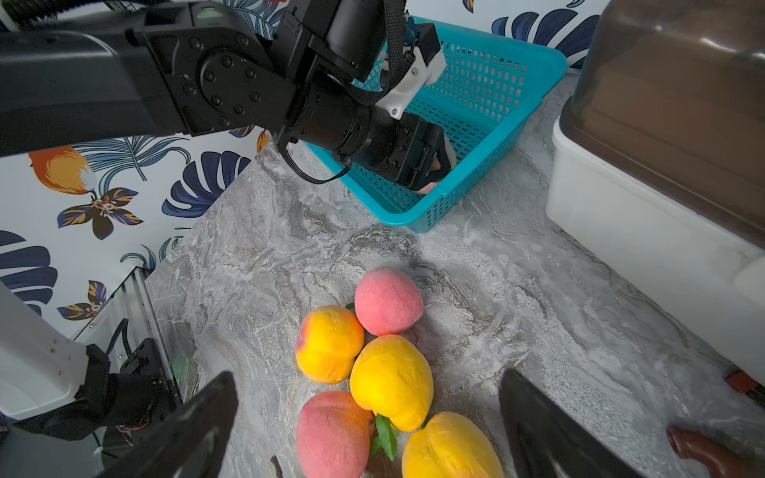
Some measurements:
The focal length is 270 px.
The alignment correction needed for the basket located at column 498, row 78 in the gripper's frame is 16 centimeters right and 10 centimeters up.
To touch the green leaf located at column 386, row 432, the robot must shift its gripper 1 centimeter right, 17 centimeters down and 8 centimeters forward.
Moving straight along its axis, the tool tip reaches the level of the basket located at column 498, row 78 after 34 centimeters.
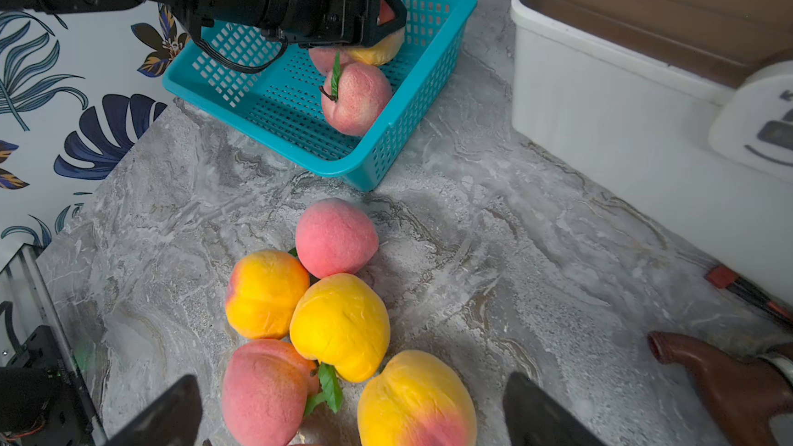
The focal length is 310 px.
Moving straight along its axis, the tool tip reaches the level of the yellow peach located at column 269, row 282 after 16 centimeters.
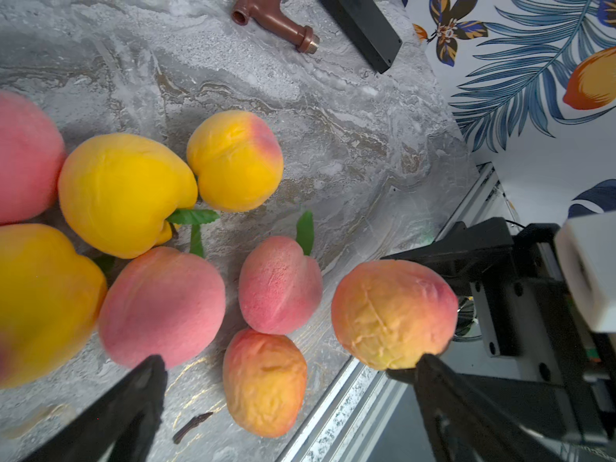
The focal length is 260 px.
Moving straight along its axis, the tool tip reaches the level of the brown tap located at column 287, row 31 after 30 centimeters.
